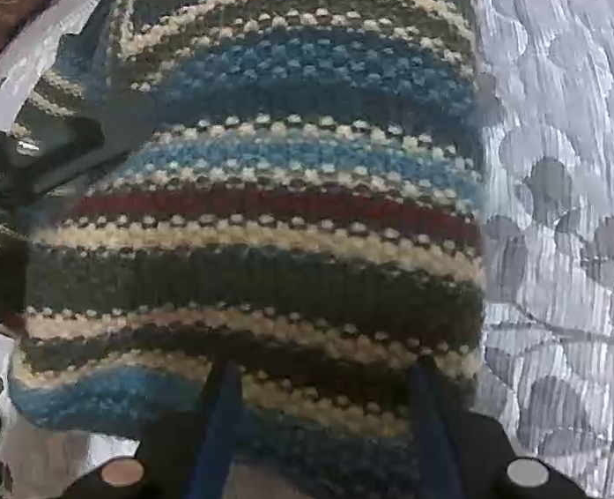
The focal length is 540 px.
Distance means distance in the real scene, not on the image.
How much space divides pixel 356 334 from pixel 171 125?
80 mm

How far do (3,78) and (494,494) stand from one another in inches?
30.08

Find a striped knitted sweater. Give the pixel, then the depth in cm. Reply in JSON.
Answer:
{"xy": [286, 157], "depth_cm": 13.7}

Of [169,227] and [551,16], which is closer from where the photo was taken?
[169,227]

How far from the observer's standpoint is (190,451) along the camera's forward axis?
8.6 cm

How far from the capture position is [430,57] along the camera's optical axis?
0.137 m

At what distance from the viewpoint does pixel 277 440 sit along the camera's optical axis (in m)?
0.136

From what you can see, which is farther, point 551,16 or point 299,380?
point 551,16

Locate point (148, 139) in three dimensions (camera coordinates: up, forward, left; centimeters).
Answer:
(3.2, 15.3, 4.7)

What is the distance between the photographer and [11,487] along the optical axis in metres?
0.325

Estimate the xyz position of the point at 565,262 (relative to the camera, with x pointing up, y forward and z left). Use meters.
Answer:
(-0.004, 0.145, -0.075)

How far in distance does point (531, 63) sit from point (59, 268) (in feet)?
0.562

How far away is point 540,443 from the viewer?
13.5 cm

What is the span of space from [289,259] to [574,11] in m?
0.133

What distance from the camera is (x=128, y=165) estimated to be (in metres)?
0.153

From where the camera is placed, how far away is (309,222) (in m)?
0.133

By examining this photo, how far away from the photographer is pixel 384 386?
0.130m

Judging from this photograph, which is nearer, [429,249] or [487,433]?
[487,433]
